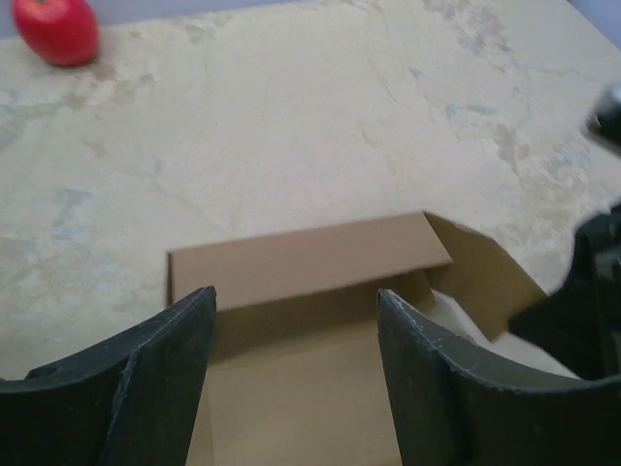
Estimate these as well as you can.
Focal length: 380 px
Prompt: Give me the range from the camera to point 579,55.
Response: Point 579,55 sits about 53.6 cm away.

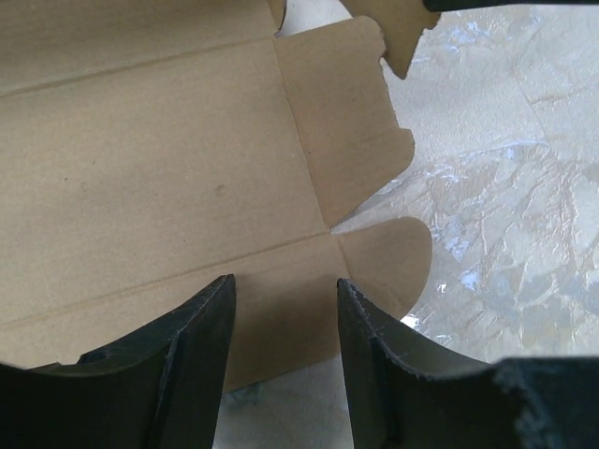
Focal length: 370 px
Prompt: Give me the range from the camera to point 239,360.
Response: Point 239,360 sits about 14.7 cm away.

